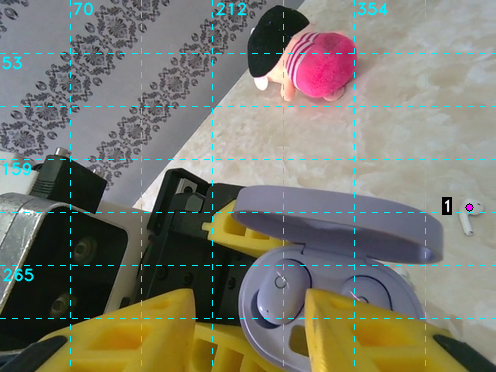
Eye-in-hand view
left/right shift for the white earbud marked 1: right by 19.3 cm
